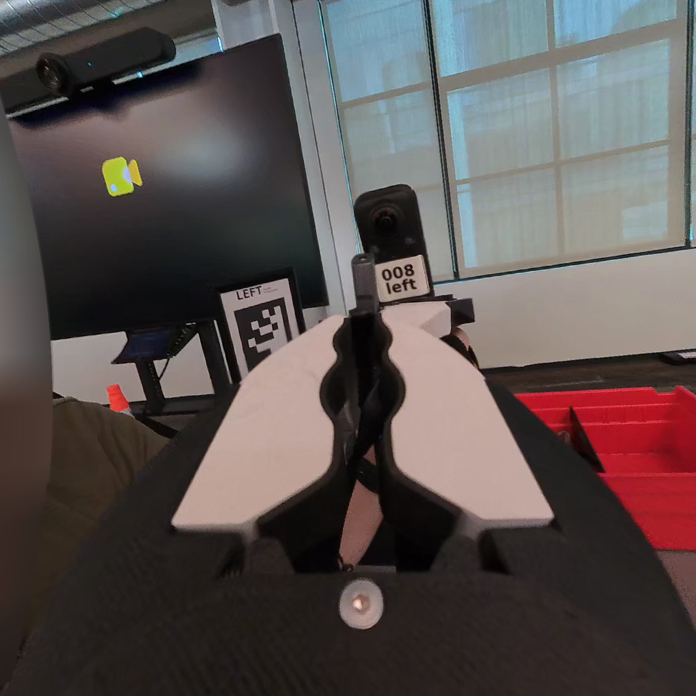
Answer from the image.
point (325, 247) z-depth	111in.
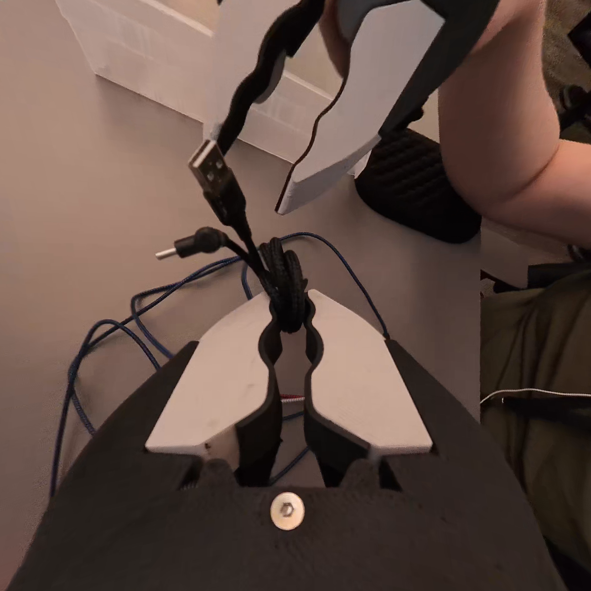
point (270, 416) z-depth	3in.
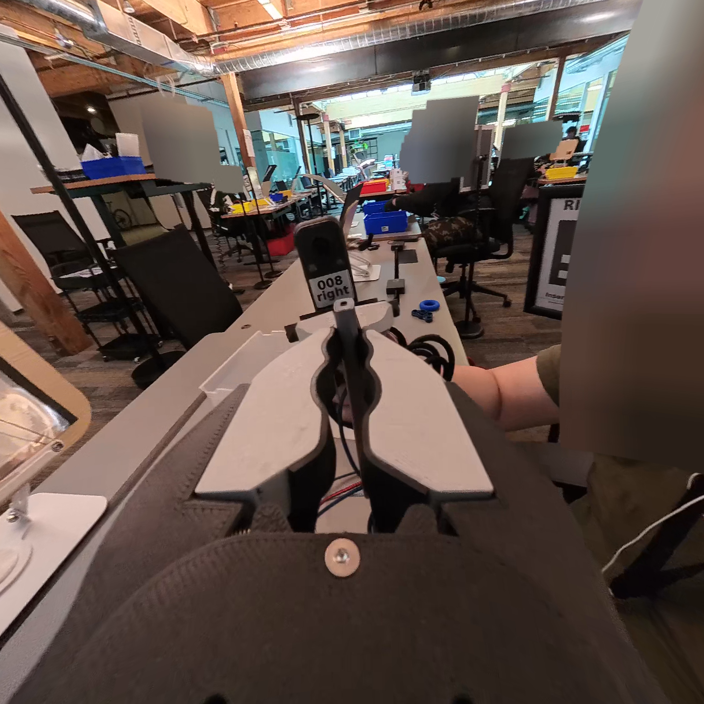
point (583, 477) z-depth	21in.
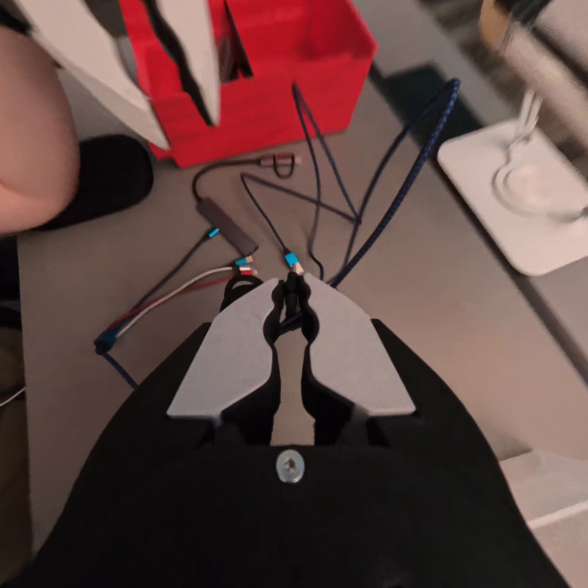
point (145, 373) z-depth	11in.
